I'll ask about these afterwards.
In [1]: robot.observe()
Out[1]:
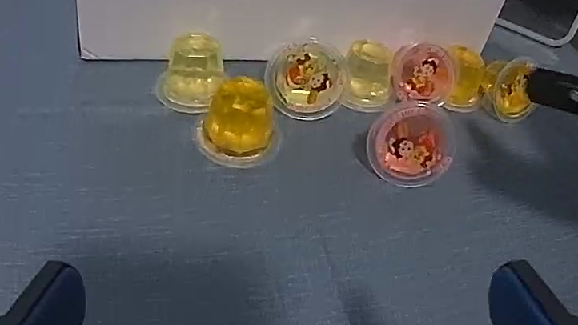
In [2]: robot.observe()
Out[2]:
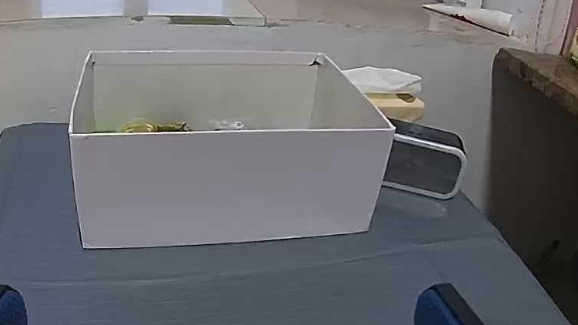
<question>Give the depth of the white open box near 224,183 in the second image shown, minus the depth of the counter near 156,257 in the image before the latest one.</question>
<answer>8.0 inches</answer>
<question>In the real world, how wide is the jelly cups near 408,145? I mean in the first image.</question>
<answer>1.7 inches</answer>
